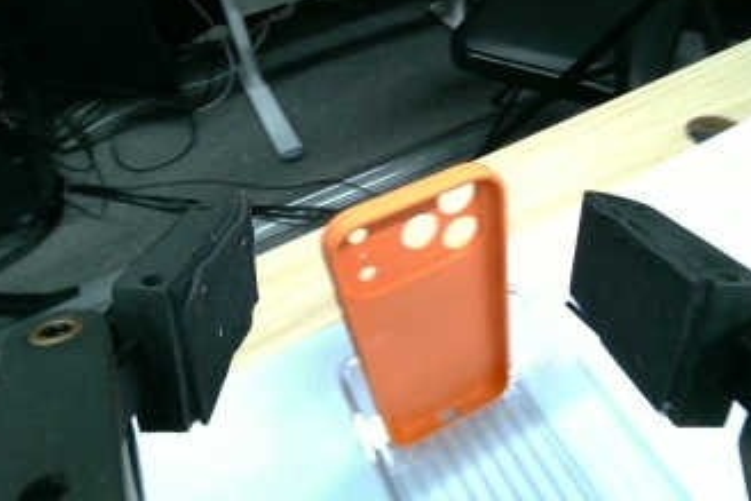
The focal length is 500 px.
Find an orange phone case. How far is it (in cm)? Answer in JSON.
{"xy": [415, 243], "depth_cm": 20.1}
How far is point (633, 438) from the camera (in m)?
0.261
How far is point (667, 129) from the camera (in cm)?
44.1
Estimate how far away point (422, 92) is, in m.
1.531
